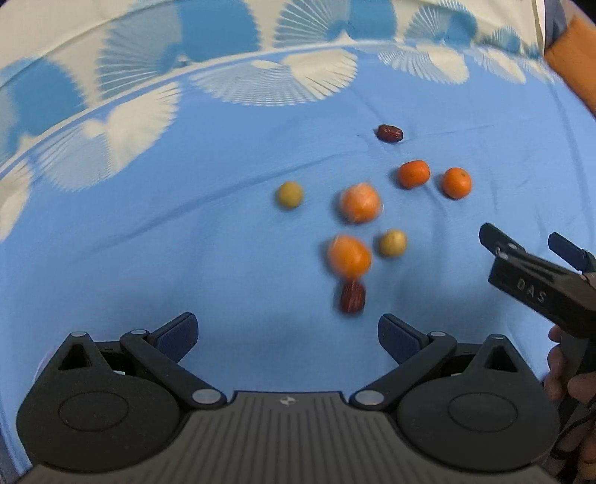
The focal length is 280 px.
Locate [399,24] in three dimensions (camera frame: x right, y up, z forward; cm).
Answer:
(23.0, 47.5, 40.8)

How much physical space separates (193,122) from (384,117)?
26.1 centimetres

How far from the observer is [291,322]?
232 mm

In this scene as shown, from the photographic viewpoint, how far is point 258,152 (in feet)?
1.014

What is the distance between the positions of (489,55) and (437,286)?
2.353 feet

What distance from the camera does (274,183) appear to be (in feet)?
0.954

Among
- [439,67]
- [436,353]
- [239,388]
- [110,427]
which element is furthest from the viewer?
[439,67]

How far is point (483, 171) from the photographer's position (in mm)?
300

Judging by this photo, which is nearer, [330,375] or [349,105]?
[330,375]

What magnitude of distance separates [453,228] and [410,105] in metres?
0.209

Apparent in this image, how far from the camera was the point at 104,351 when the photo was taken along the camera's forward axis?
77 millimetres

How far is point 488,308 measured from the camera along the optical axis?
22.8 cm

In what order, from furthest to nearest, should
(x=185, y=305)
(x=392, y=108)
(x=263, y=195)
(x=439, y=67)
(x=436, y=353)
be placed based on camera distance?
(x=439, y=67)
(x=392, y=108)
(x=263, y=195)
(x=185, y=305)
(x=436, y=353)

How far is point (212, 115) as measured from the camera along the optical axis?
1.111ft

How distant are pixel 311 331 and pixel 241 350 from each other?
0.062 m

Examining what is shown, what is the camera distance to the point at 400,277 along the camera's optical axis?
24.6 centimetres

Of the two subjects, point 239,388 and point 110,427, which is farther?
point 239,388

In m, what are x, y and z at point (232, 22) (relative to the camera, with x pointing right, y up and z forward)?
(-0.092, 0.362, 0.326)

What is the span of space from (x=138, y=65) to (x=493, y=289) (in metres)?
0.570

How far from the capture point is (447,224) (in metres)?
0.268

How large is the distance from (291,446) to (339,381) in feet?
0.605

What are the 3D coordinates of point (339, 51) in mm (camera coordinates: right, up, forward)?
(89, 358, 406)

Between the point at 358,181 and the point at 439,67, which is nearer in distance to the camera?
the point at 358,181
